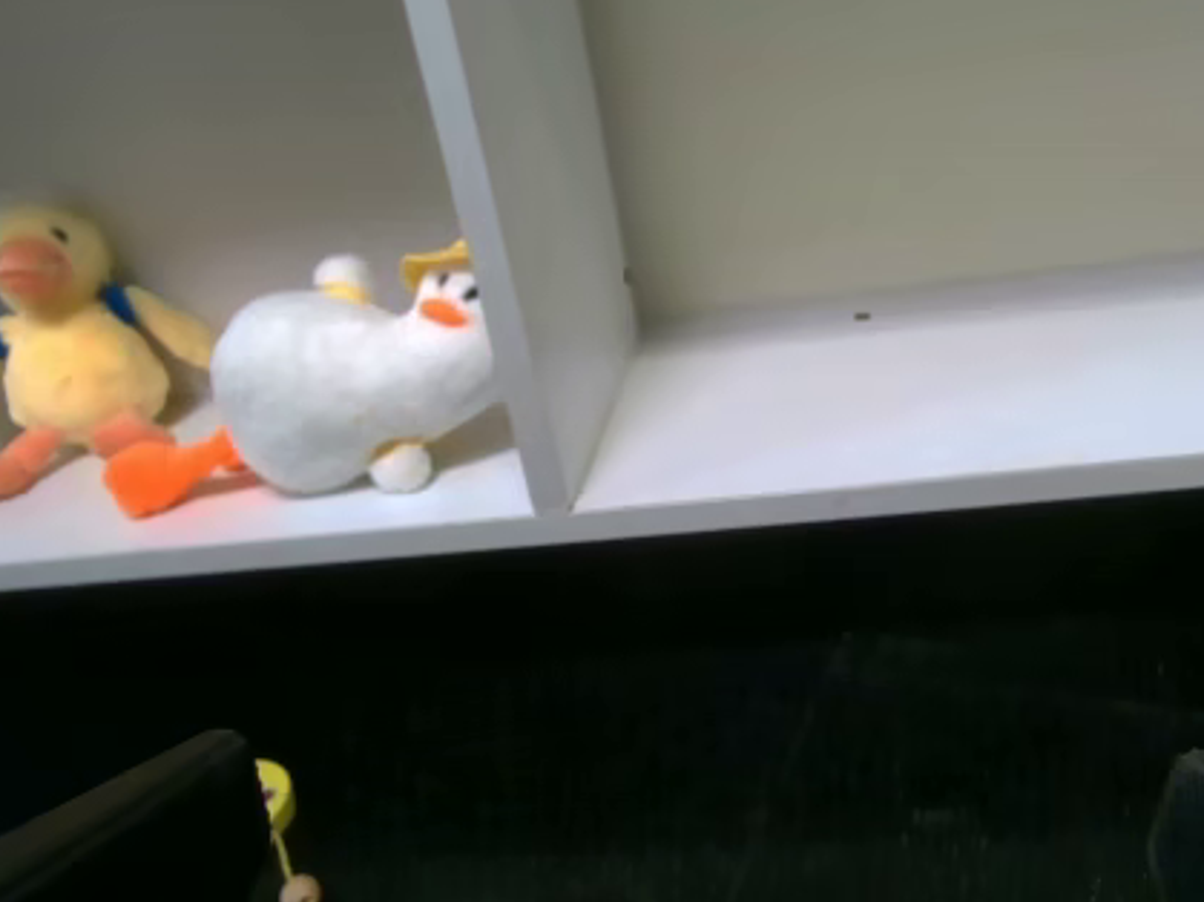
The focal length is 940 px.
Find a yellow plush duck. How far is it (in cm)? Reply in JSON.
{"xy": [87, 374], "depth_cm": 41.6}
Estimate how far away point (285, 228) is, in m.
0.449
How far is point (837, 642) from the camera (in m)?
0.377
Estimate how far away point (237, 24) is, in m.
0.411
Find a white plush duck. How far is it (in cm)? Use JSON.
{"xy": [349, 383], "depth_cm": 33.1}
